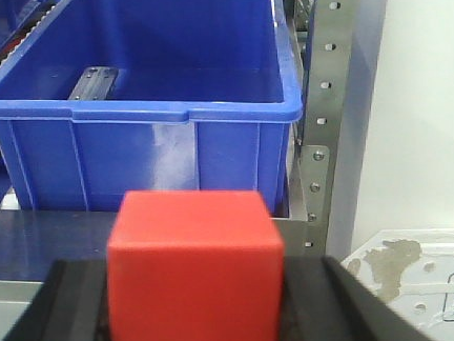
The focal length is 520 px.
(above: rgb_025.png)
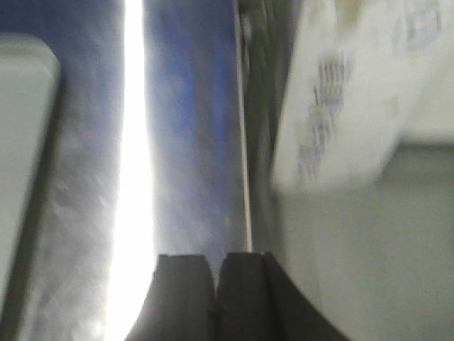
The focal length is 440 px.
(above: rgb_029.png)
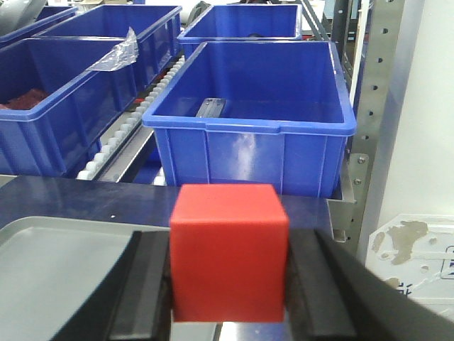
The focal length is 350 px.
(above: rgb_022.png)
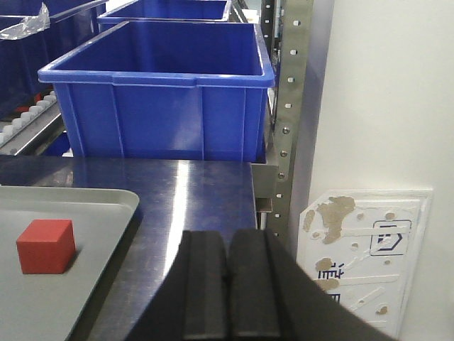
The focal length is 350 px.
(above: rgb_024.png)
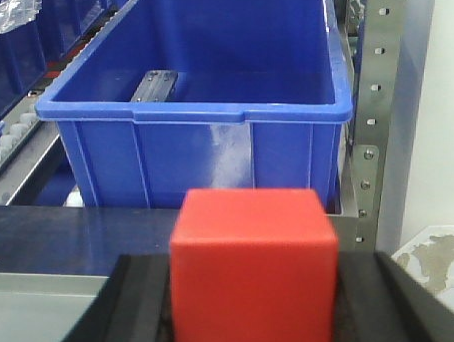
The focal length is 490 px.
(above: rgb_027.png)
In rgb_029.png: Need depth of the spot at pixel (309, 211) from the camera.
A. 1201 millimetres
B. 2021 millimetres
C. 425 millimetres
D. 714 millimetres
A. 1201 millimetres
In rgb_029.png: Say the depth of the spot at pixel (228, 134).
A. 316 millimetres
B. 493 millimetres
A. 316 millimetres
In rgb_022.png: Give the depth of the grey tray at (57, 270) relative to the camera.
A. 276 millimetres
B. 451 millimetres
B. 451 millimetres
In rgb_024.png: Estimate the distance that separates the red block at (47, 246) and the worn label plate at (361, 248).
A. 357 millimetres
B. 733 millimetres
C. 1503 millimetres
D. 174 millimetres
B. 733 millimetres
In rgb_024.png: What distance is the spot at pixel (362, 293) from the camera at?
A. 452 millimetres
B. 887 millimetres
B. 887 millimetres
